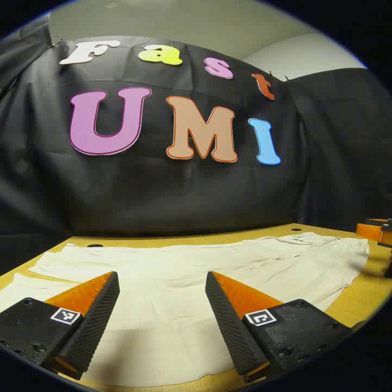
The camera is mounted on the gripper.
Does the camera see point (152, 182) at a greater distance than the pale trousers at (197, 267)? Answer: yes
Does the camera see point (21, 134) at a greater distance than point (171, 84)? Answer: no
Does the camera see point (201, 309) at a greater distance than point (188, 165)? Answer: no
Does the camera see point (228, 204) at a greater distance than point (26, 228)? Answer: yes
